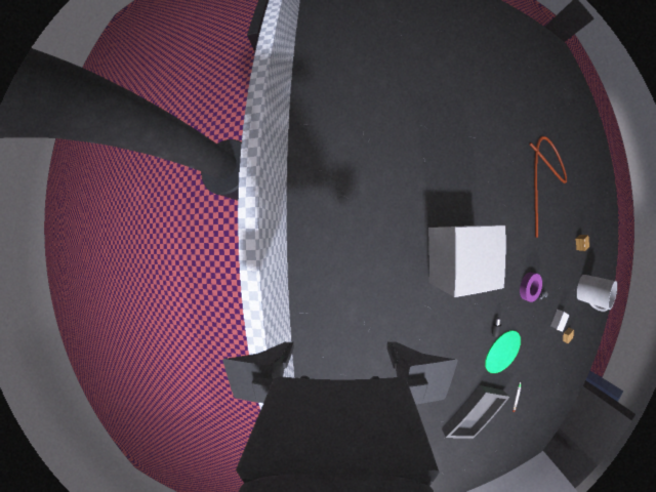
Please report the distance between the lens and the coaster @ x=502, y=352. 31.9 cm.
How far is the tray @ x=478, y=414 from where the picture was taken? 33.2 cm.
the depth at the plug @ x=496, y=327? 30.5 cm.
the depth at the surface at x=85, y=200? 114.7 cm.
